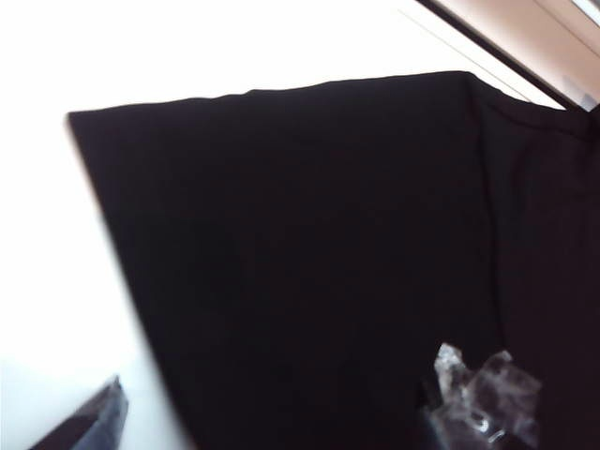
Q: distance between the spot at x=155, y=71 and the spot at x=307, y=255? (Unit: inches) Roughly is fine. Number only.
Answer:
3
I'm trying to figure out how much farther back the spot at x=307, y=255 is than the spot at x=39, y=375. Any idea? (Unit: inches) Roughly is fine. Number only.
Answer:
2
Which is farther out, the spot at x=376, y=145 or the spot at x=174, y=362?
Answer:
spot at x=376, y=145
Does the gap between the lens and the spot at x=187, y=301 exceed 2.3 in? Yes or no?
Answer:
yes
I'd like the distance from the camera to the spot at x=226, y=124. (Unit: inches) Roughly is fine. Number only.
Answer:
6
